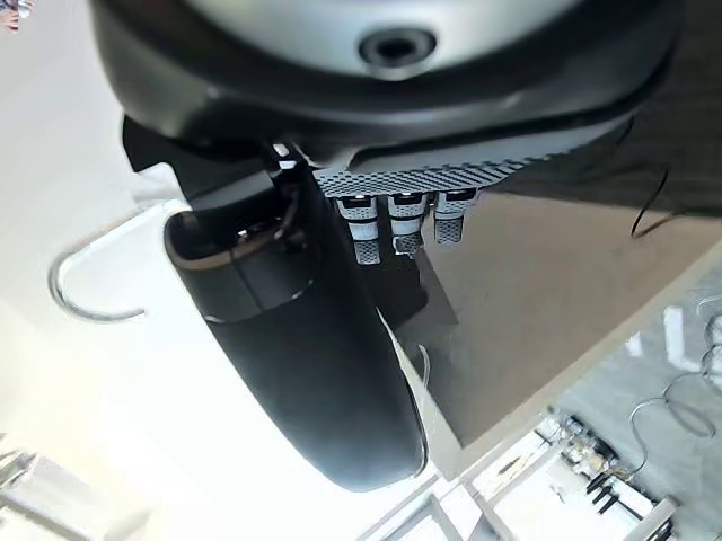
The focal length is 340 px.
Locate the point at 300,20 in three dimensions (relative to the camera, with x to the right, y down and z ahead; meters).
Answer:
(-0.007, -0.032, 0.042)

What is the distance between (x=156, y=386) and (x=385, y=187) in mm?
1116

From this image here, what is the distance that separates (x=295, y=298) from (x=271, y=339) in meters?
0.011

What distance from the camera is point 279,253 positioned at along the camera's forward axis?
0.208 feet

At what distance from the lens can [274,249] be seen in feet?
0.206

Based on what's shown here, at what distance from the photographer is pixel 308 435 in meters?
0.089

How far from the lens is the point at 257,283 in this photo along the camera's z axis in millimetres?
66

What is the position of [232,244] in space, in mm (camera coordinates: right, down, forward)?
(-24, -8, 65)

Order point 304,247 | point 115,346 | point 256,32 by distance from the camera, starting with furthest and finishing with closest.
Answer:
point 115,346 → point 304,247 → point 256,32

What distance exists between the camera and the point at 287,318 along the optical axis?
71 millimetres

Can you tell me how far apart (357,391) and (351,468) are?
0.087 ft

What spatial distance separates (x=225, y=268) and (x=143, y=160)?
0.023 metres

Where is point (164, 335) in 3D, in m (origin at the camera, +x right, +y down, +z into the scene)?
(-0.527, 0.139, 0.923)

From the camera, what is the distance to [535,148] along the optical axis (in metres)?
0.062

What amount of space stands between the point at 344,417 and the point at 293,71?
0.075 m

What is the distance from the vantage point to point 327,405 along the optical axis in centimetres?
8.4

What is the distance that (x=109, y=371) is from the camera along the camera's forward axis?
92.6 centimetres

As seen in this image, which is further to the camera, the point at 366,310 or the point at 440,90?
the point at 366,310

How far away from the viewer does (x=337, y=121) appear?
0.173ft

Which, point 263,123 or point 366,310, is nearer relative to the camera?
point 263,123

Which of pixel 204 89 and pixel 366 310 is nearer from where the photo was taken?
pixel 204 89

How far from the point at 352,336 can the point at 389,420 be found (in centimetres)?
3.0

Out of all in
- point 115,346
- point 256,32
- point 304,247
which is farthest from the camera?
point 115,346
